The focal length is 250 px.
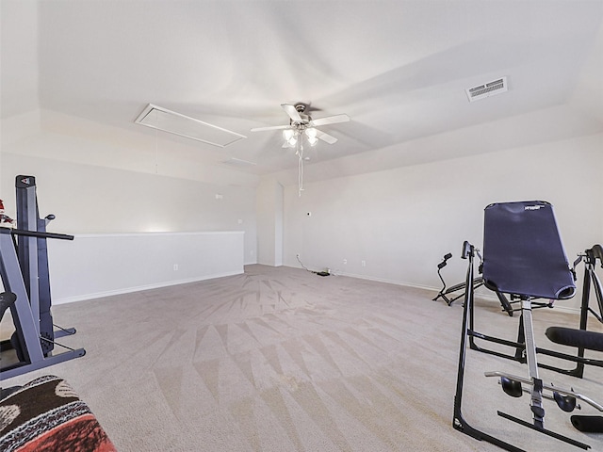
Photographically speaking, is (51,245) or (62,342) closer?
(62,342)

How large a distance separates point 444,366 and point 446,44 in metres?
2.82

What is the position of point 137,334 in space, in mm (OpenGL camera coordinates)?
(-1822, -1206, -2754)

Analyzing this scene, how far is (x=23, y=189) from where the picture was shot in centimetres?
224

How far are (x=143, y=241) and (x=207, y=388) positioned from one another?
12.6ft

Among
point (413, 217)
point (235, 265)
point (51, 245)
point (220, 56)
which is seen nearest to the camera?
point (220, 56)

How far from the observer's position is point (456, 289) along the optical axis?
13.2 feet

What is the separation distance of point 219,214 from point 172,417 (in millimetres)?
5953

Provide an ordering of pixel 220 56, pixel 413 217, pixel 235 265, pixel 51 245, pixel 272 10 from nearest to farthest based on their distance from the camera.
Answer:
pixel 272 10 → pixel 220 56 → pixel 51 245 → pixel 413 217 → pixel 235 265

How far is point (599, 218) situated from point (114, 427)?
5.83 m

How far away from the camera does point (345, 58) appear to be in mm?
2377

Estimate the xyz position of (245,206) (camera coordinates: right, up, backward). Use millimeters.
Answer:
(-1756, 605, -7781)

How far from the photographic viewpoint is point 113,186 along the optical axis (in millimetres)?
5055

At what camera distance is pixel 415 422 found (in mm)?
1540

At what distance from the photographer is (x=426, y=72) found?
8.46 feet

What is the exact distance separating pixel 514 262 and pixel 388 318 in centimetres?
193

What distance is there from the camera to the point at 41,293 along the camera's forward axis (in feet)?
8.00

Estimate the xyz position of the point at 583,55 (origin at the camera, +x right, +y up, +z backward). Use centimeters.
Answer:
(260, 158, -229)

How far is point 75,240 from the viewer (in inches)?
158

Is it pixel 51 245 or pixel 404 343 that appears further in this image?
pixel 51 245

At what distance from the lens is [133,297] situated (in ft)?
13.8

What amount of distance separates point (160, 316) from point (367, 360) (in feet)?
8.82

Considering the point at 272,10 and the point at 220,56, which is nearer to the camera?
the point at 272,10
